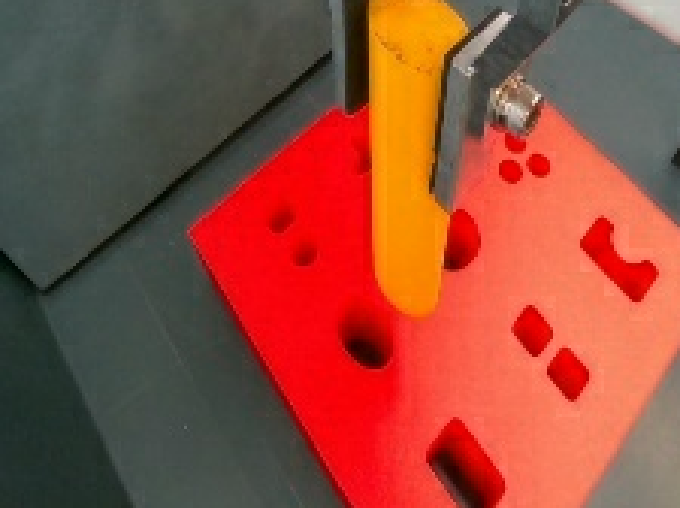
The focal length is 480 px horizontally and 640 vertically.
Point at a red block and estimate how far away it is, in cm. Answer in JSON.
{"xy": [469, 439], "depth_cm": 24.7}
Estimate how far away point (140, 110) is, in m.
0.336
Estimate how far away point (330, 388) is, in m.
0.250
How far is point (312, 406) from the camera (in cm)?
24.6
